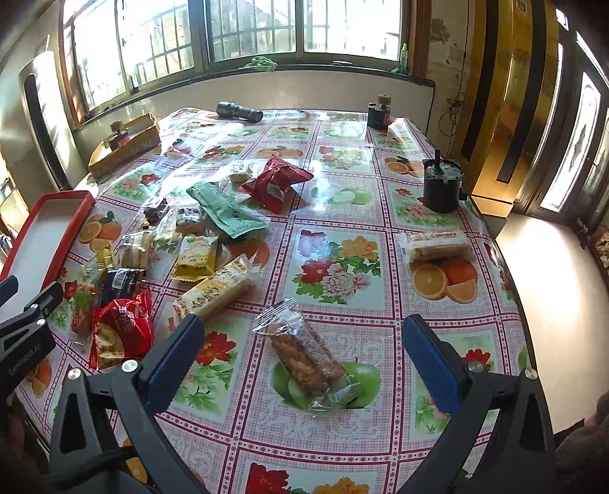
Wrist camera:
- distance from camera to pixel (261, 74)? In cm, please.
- Pixel (261, 74) sits about 98.9 cm away.
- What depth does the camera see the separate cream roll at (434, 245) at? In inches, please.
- Around 9.1 in.
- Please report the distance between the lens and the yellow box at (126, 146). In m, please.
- 0.353 m.
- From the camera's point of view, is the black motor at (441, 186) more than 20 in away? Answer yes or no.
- No.
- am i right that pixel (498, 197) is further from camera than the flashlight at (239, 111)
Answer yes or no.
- Yes.
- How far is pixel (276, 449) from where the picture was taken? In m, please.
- I'd estimate 0.125 m.
